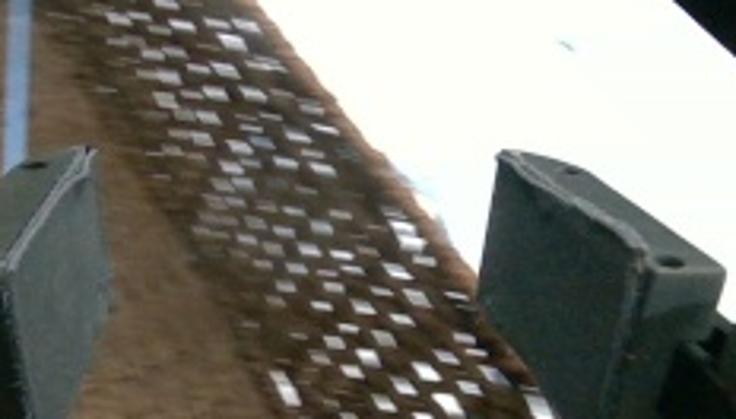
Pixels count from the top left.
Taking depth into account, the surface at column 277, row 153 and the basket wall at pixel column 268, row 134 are 0.7cm apart.
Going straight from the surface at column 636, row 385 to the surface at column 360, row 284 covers 12.2cm.
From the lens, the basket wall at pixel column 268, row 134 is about 21.7cm away.
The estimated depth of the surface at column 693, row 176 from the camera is 49.9cm.
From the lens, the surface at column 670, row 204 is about 46.7cm away.
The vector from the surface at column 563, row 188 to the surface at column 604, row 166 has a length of 37.8cm.
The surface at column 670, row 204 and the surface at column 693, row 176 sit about 4.5cm from each other.
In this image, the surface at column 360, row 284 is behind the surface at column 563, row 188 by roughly 10.2cm.
